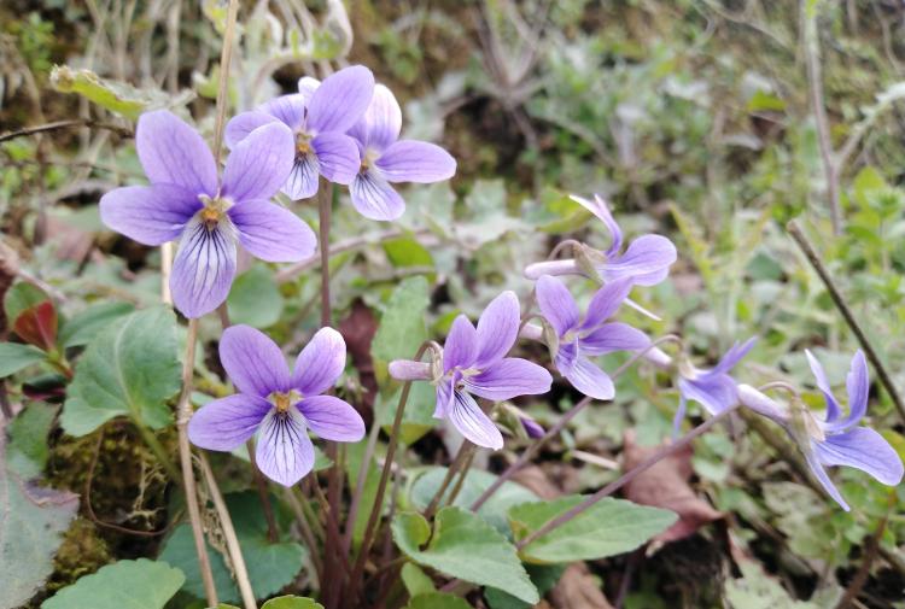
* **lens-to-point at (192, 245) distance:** 10.6 centimeters
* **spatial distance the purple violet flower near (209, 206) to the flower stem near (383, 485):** 3.7 centimeters
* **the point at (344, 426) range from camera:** 10.6 centimeters
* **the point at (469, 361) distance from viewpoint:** 10.8 centimeters
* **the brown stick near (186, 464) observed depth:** 12.1 centimeters
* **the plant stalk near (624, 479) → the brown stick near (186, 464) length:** 5.1 centimeters
